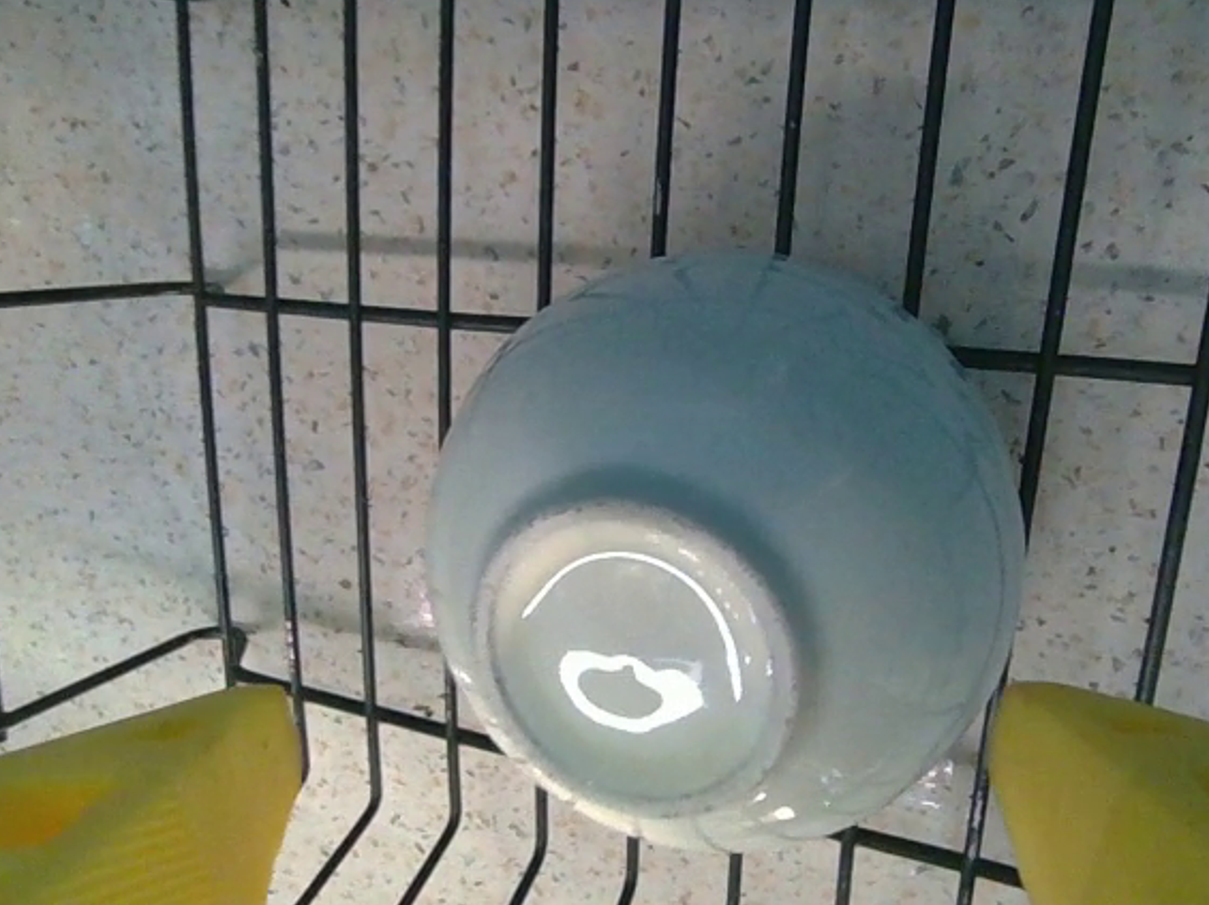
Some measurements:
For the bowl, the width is 10 cm.
